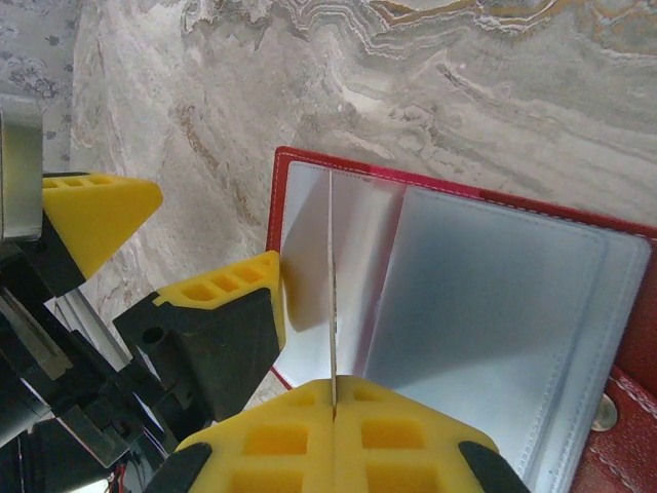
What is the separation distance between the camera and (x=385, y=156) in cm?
14.7

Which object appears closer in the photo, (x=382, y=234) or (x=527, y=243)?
(x=527, y=243)

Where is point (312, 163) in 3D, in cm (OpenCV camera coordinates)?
(-0.7, -3.6, 17.2)

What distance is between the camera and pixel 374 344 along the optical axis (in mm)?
151

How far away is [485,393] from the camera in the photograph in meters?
0.12

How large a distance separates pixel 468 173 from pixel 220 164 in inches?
6.06

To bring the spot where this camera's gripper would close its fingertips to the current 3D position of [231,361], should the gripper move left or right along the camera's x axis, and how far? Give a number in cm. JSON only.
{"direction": "left", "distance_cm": 3.6}

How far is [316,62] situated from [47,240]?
0.501 feet

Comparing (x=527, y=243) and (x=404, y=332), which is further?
(x=404, y=332)

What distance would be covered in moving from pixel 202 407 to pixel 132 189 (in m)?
0.13

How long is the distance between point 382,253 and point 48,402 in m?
0.12

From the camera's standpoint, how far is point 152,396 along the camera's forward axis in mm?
128

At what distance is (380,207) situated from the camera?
146 mm

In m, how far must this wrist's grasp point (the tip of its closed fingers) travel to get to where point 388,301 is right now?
0.06

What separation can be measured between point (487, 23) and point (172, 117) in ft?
0.73

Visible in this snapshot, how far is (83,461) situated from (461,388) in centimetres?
33.7

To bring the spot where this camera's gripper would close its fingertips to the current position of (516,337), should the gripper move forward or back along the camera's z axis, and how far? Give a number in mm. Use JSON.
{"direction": "forward", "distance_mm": 20}

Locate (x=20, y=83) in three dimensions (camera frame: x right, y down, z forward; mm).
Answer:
(-378, -199, 484)

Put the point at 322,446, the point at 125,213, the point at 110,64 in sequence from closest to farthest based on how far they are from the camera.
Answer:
the point at 322,446
the point at 125,213
the point at 110,64

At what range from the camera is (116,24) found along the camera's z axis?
1.171ft

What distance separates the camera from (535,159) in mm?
110

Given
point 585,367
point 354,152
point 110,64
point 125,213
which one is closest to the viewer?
point 585,367

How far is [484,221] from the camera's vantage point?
0.12 metres

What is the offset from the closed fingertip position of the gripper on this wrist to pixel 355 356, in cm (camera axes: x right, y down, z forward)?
(0.9, 0.8, 6.5)

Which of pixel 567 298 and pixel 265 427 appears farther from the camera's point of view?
pixel 567 298

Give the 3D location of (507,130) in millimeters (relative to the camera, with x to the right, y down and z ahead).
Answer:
(51, -33, 115)

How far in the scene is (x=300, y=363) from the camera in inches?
7.25
